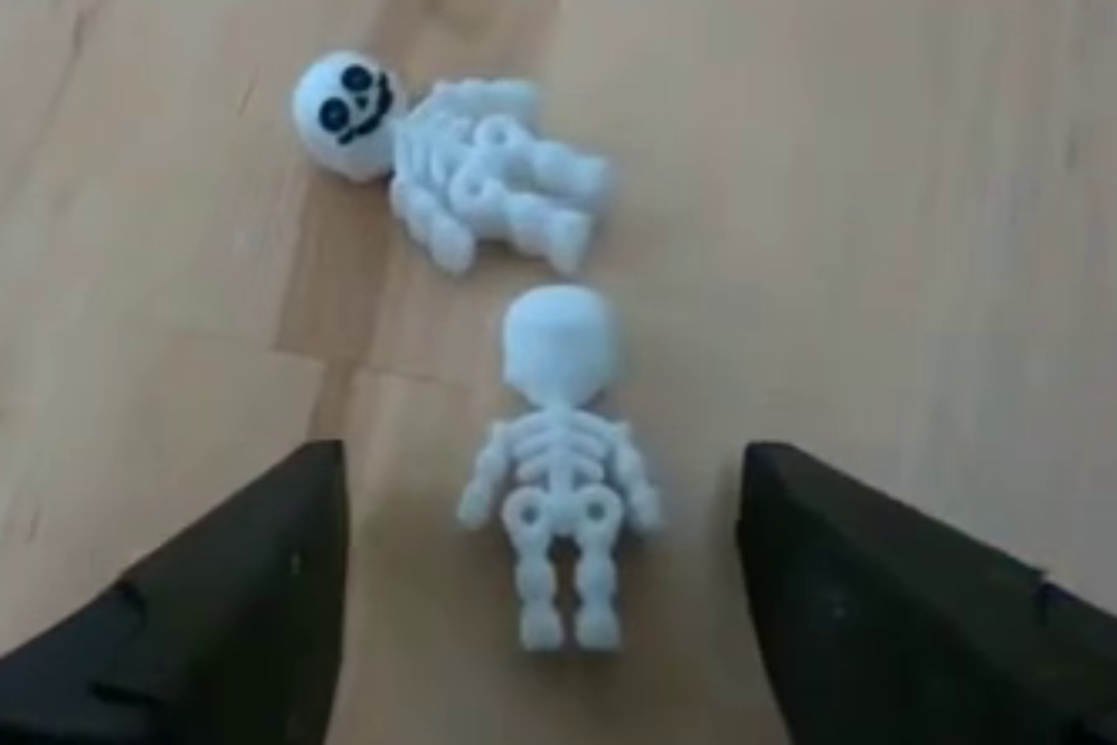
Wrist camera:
(1) With x growing to the right, is centre_x minus the black-eyed skull's x greater than zero?
Solution: yes
(2) If the left half of the photo were blacked out, could you still see the black-eyed skull?
Solution: no
